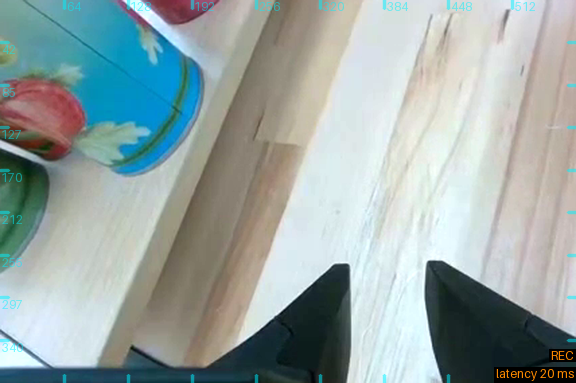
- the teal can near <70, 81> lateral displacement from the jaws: 0.109 metres left
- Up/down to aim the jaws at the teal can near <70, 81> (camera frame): up
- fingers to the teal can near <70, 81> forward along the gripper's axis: 0.065 metres
